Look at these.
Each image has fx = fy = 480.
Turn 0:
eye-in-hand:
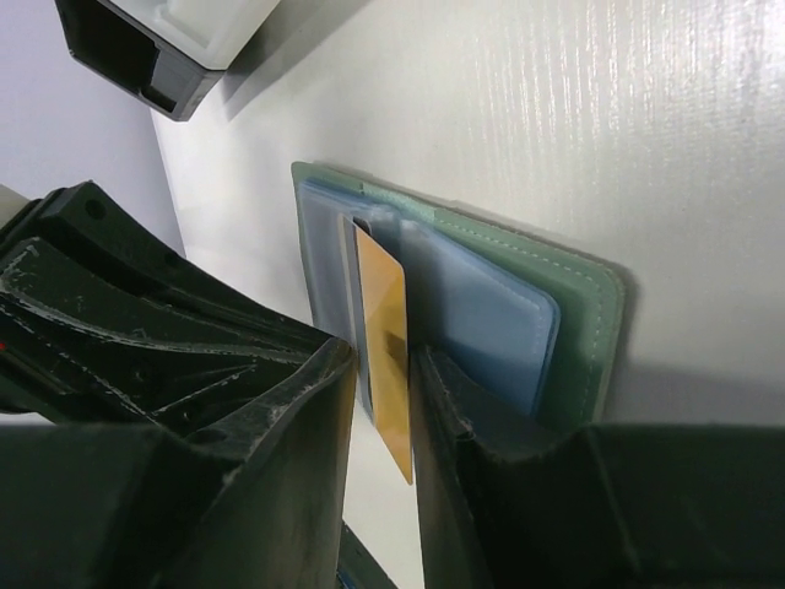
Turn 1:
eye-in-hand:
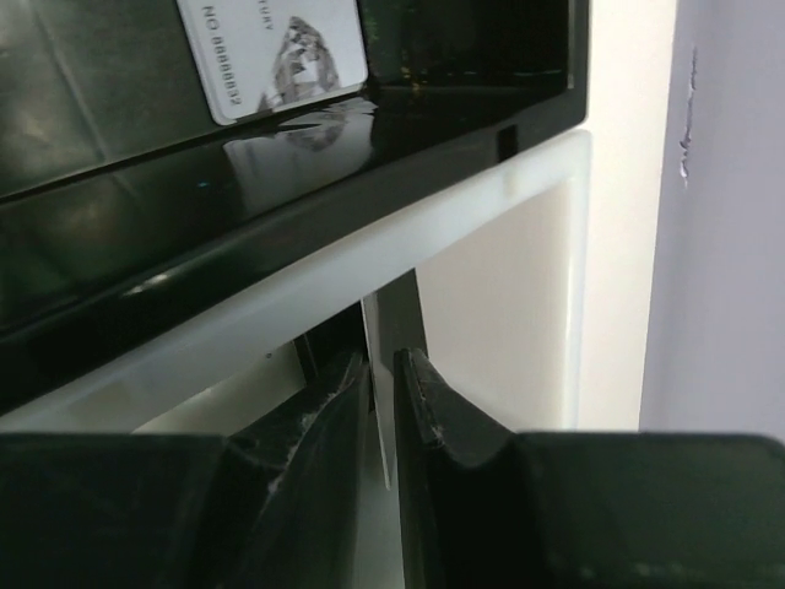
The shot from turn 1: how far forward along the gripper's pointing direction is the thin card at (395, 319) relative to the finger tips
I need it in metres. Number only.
0.030
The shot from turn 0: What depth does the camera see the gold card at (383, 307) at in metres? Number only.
0.154
